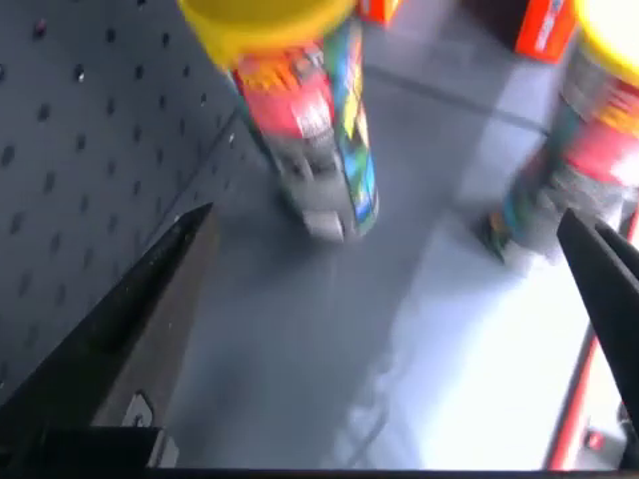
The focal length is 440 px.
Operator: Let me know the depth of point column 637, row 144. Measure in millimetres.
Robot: 152 millimetres
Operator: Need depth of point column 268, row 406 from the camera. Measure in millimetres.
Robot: 300 millimetres
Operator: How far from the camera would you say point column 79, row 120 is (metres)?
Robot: 0.228 metres
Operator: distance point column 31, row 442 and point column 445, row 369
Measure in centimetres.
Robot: 26.5 centimetres
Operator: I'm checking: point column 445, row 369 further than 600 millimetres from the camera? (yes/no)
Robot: no
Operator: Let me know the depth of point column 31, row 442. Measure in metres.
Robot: 0.065 metres
